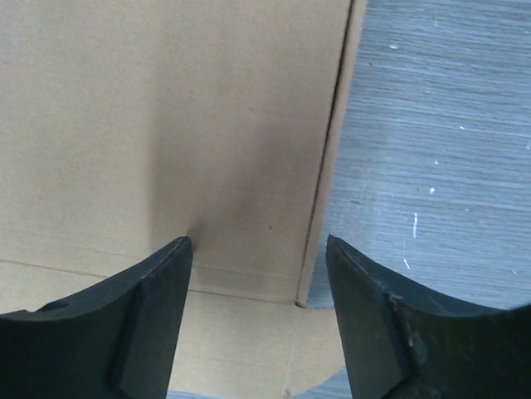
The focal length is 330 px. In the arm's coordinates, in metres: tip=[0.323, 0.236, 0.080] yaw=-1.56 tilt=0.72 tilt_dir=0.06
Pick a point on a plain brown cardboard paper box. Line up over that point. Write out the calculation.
Plain brown cardboard paper box: pixel (161, 120)
Spot straight below the gripper: (257, 239)
Error right in the image ~ -0.041 m
Error up in the image ~ 0.054 m
Image right, in the arm's axes = (cos(yaw), sin(yaw)) = (cos(-1.56), sin(-1.56)) = (0.011, -1.000)
Image up, in the arm's axes = (-sin(yaw), cos(yaw)) = (1.000, 0.011)
Move = error right * image right + error up * image up = -0.041 * (0.011, -1.000) + 0.054 * (1.000, 0.011) = (0.054, 0.042) m
New position = tip + move = (0.323, 0.236) + (0.054, 0.042) = (0.377, 0.278) m
Length of the move = sqrt(0.054**2 + 0.042**2) = 0.068 m
Lined up before moving (within 0.02 m)? 0.068 >= 0.02, so no
